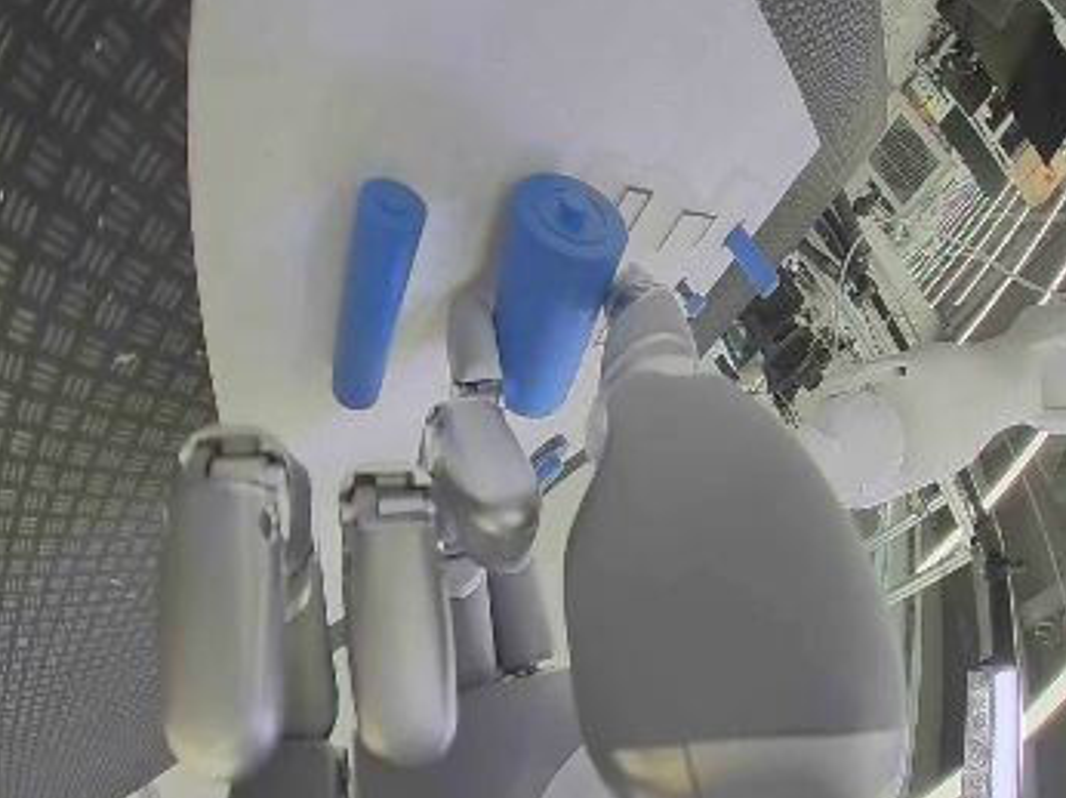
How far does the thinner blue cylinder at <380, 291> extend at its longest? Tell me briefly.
The longest measurement of the thinner blue cylinder at <380, 291> is around 4.8 cm.
